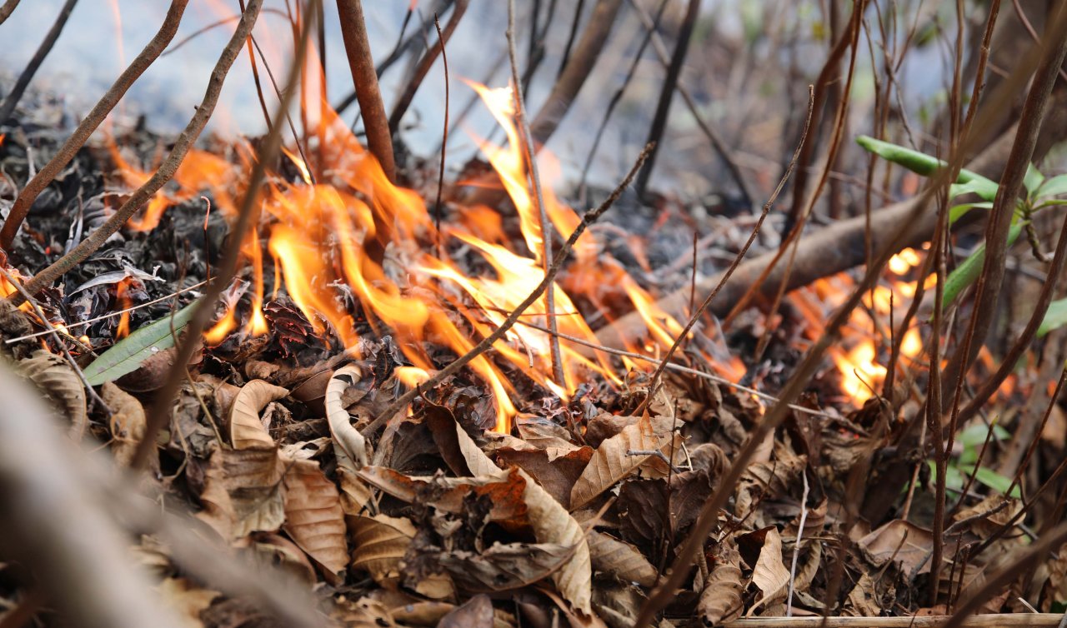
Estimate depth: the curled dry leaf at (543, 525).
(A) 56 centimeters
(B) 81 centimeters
A
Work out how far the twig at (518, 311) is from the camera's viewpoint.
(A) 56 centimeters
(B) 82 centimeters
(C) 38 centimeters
A
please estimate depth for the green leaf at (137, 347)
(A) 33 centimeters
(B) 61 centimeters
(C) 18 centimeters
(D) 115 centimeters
B
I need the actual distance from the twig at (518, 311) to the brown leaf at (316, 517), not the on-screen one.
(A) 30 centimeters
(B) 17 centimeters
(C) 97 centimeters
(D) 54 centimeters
B
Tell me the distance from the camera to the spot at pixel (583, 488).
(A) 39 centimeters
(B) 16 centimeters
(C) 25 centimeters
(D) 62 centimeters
D
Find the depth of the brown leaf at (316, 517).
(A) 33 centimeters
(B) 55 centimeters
B
